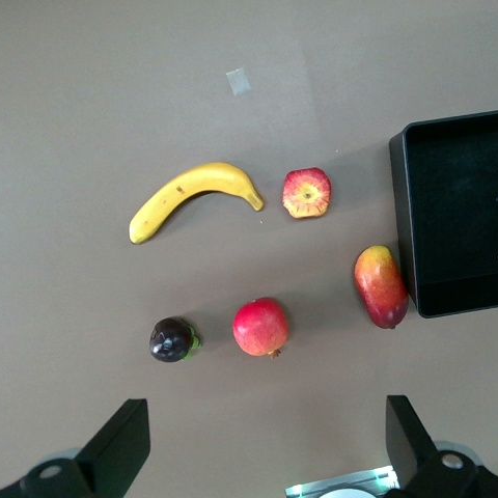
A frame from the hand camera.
Q1. Is the small red apple at pixel (307,187) more than 3 cm in width? Reply YES or NO.
A1. YES

Q2. Using the banana at pixel (213,176) as the anchor, say whether the small red apple at pixel (307,187) is right or left of it in the image.
A2. right

Q3. Does the dark fruit at pixel (173,339) have a width smaller than 3.7 cm? Reply YES or NO.
A3. NO

